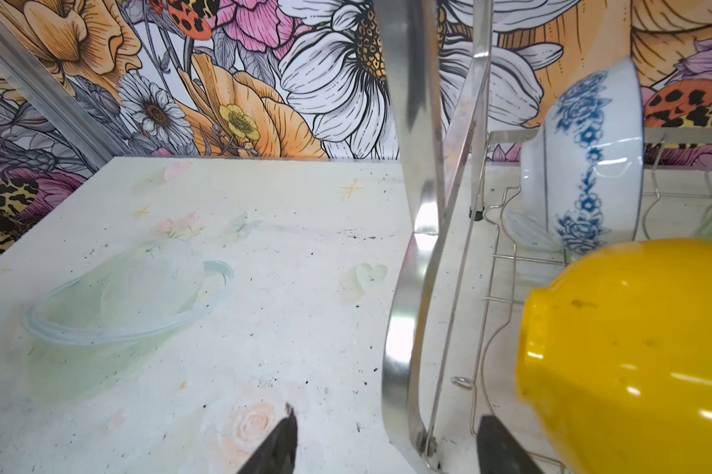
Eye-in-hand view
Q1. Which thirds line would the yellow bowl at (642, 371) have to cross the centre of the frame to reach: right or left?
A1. left

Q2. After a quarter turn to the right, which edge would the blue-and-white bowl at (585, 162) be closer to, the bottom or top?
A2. bottom

